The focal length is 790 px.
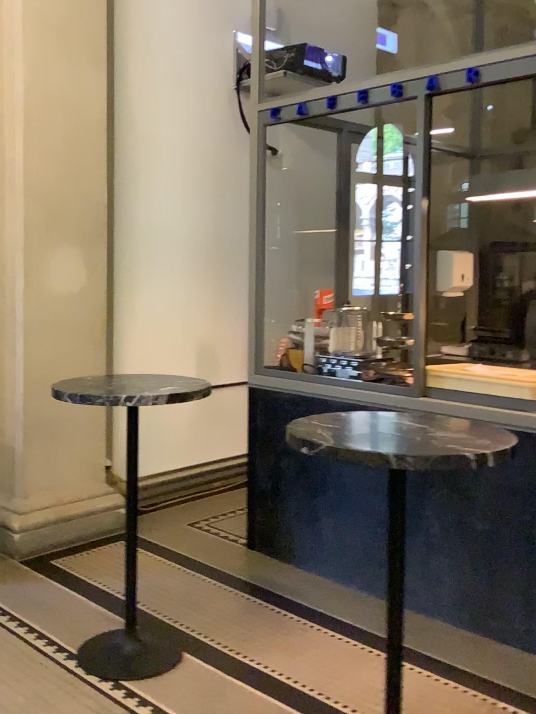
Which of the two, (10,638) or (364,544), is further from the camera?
(364,544)

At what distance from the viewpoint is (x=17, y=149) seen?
13.9 ft

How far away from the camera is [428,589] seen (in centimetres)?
376

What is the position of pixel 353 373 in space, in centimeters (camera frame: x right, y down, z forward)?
(45, 8, 424)

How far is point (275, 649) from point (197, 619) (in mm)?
433

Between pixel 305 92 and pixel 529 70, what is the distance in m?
1.23

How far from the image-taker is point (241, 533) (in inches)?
187

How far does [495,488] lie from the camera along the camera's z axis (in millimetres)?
3501

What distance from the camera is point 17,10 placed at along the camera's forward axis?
4.21 m

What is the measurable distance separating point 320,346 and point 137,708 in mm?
2239

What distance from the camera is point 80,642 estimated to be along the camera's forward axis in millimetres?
3393

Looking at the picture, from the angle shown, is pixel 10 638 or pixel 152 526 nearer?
pixel 10 638

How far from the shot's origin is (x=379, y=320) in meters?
4.46

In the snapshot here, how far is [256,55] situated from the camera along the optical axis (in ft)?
14.1

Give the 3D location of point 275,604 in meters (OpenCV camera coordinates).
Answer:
(0.03, 1.16, 3.82)

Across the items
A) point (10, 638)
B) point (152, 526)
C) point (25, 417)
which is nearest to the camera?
point (10, 638)

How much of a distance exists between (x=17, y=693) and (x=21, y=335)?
77.7 inches

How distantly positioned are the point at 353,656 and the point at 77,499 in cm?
202

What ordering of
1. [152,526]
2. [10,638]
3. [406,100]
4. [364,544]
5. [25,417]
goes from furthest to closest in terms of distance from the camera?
[152,526] → [25,417] → [364,544] → [406,100] → [10,638]

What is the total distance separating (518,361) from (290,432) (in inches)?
95.1

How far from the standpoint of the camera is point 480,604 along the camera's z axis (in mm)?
3602

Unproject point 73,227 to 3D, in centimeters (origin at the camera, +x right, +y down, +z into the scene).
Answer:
(-113, -76, 455)
